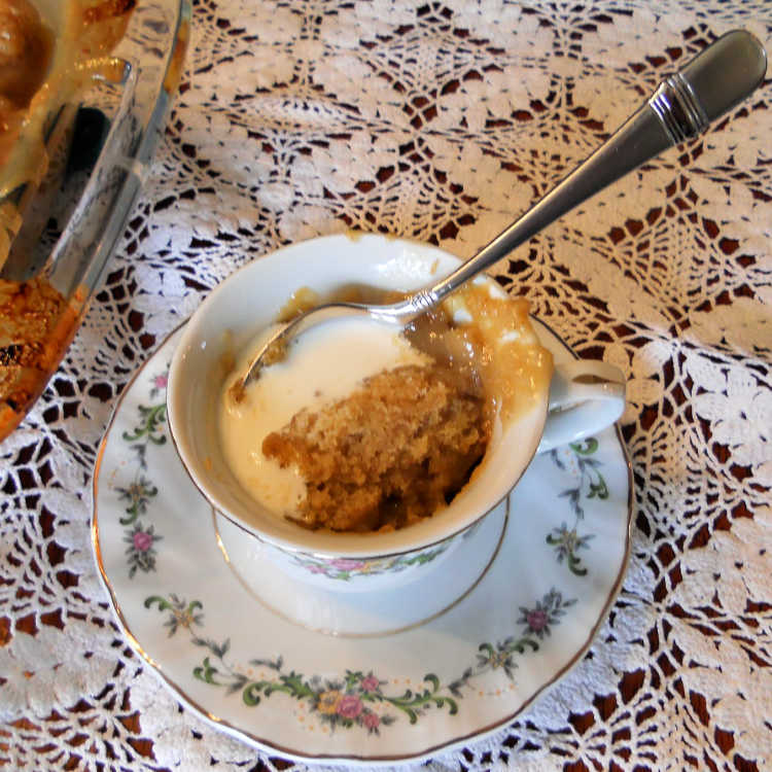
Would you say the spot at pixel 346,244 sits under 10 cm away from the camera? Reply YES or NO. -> NO
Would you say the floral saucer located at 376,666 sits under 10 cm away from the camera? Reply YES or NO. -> NO
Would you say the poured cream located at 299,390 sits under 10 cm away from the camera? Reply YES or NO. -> NO
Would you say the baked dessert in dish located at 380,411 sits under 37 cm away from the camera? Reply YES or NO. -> YES
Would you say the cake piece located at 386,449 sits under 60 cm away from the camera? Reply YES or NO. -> YES
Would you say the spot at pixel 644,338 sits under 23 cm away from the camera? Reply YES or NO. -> NO
